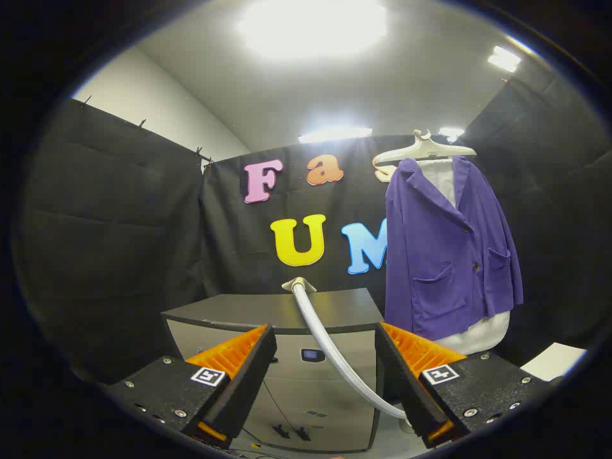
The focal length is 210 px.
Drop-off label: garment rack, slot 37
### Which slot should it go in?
It should go in slot 37.

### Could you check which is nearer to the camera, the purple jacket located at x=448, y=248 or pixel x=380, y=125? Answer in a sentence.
The purple jacket located at x=448, y=248 and pixel x=380, y=125 differ in depth, and the closer of them is the purple jacket located at x=448, y=248.

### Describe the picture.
A gripper with orange fingers faces a cabinet, a hanging purple jacket and colourful letters on a black curtain.

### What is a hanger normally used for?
Hanging up clothes

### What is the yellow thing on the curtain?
A letter U

